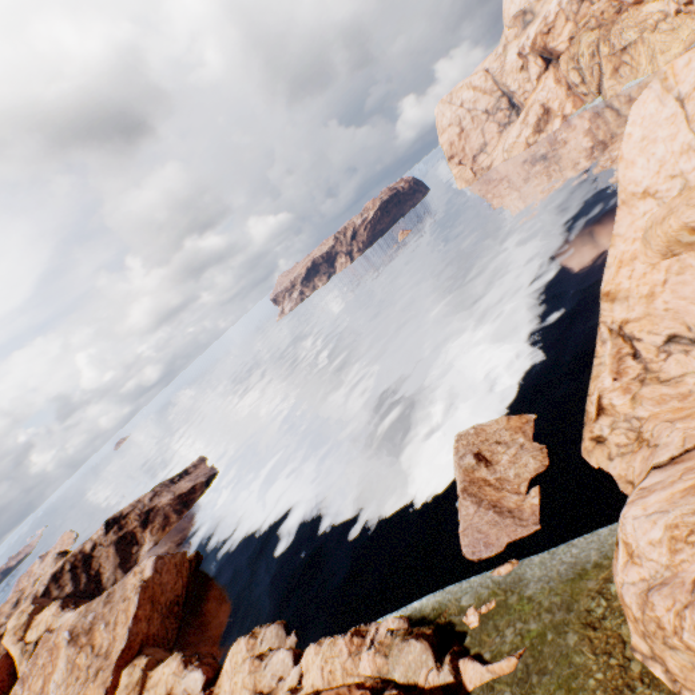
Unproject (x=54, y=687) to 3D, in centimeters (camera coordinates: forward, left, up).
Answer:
(5543, 3643, -4265)

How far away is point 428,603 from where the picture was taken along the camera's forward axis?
31067 mm

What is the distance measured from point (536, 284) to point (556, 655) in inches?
1864

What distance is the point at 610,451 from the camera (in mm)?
28897

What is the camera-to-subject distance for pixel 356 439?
6062 centimetres

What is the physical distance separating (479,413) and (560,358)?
1001 centimetres

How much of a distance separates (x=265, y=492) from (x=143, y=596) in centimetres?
2083

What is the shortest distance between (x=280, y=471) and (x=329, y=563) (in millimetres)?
29280

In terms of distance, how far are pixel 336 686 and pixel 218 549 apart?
1715 inches

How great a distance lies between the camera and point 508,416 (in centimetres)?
3934

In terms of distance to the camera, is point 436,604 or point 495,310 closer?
point 436,604

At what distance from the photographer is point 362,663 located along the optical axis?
26862 mm

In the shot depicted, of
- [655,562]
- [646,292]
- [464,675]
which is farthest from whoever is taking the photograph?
[646,292]

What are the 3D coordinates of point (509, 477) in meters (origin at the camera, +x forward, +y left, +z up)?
(34.42, -13.60, -10.88)

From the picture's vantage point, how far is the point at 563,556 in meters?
26.2

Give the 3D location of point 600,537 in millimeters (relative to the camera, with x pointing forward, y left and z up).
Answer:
(25546, -16008, -12023)

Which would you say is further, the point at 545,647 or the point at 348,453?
the point at 348,453

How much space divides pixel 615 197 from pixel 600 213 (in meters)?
3.79

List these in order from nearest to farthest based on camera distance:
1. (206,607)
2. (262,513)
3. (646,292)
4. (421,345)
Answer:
(646,292)
(206,607)
(262,513)
(421,345)

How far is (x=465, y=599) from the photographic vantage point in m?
28.6

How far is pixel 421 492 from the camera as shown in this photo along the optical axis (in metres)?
41.6

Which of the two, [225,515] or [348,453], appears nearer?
[348,453]

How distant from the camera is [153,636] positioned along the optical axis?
166 ft
